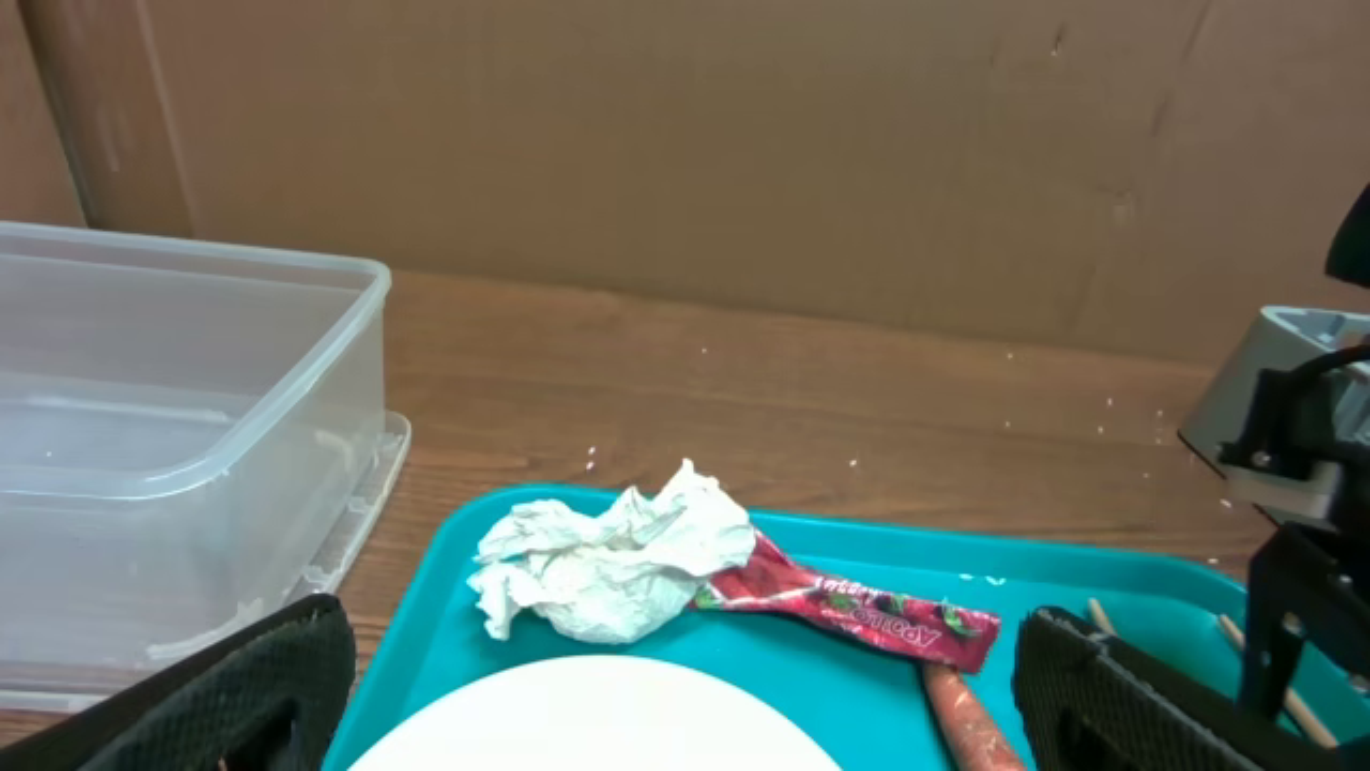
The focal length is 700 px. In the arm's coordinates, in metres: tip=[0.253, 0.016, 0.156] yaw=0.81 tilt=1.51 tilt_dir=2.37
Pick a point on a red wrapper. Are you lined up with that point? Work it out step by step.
Red wrapper: at (925, 630)
Spot straight below the gripper: below the image
Offset right in the image ~ 0.116 m
Offset up in the image ~ 0.132 m
Image right, in the arm's axes = (cos(yaw), sin(yaw)) = (cos(0.81), sin(0.81)) = (0.689, 0.724)
Image up, in the arm's axes = (-sin(yaw), cos(yaw)) = (-0.724, 0.689)
Move = offset right * image right + offset up * image up = 0.116 * (0.689, 0.724) + 0.132 * (-0.724, 0.689) = (-0.016, 0.175) m
Goal = tip + move = (0.253, 0.016) + (-0.016, 0.175) = (0.237, 0.191) m
Distance to move = sqrt((-0.016)**2 + 0.175**2) = 0.176 m
Lined up (within 0.02 m)? 0.176 >= 0.02, so no
